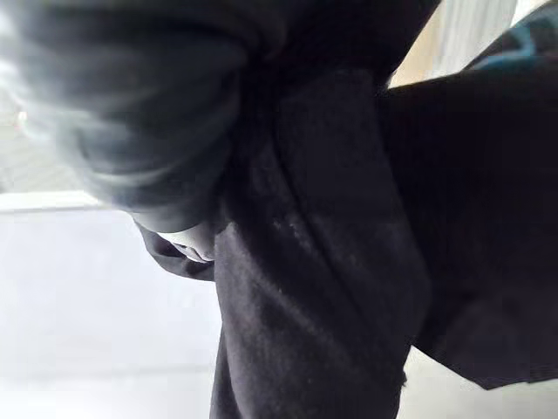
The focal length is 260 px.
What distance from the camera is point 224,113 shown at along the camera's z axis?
0.205 feet

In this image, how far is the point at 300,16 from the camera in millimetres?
70

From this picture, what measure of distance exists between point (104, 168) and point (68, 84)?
3.2 cm

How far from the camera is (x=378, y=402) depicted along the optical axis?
7.6 centimetres

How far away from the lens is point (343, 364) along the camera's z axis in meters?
0.072

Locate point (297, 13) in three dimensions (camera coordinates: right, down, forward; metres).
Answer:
(0.006, -0.049, 0.062)

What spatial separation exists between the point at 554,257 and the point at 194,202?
0.219 metres

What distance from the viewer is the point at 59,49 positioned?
64 millimetres

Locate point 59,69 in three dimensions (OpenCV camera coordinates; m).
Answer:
(-0.056, -0.040, 0.069)

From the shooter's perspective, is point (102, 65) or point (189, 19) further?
point (102, 65)

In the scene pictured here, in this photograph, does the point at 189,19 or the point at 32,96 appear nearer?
the point at 189,19

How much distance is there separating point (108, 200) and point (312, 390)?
7.4cm

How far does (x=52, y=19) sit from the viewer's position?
0.058 metres

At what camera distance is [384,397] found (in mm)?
77

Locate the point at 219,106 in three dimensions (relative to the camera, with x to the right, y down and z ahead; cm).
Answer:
(-1.2, -2.6, 6.0)

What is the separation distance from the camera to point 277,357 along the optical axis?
0.233 feet

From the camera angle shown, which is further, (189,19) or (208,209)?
(208,209)

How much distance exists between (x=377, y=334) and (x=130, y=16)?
11.3 centimetres

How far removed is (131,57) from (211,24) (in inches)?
0.81

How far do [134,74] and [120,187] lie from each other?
0.091 ft

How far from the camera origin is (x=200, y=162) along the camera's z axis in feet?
0.221
